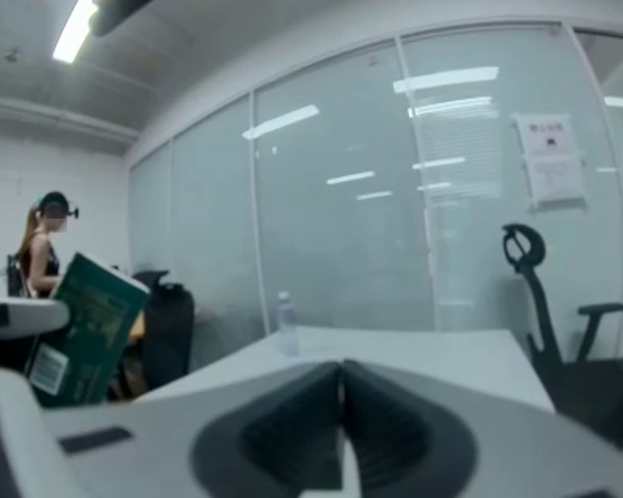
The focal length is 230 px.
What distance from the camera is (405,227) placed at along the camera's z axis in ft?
3.730

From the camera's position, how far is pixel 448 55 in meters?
0.966

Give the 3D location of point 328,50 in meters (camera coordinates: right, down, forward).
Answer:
(0.082, -1.362, 1.327)

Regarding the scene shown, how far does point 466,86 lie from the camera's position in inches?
37.07

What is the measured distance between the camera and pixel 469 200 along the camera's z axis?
98.2 centimetres

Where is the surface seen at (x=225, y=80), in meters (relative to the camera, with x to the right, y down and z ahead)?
(-0.801, -1.496, 1.805)

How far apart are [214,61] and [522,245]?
2.827m

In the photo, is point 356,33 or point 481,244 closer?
point 481,244

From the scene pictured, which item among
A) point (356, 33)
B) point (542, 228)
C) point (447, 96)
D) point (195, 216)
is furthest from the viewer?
point (195, 216)

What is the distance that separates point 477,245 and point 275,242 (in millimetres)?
1176

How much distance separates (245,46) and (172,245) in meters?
1.961

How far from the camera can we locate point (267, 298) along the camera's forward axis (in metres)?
1.576

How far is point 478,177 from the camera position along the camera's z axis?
0.954 metres

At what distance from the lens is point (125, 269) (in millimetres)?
2660

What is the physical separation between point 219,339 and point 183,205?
1.234 meters

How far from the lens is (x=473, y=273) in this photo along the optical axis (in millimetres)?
980

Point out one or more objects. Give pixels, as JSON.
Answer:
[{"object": "tissue pack", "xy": [86, 331]}]

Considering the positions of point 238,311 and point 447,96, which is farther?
point 238,311
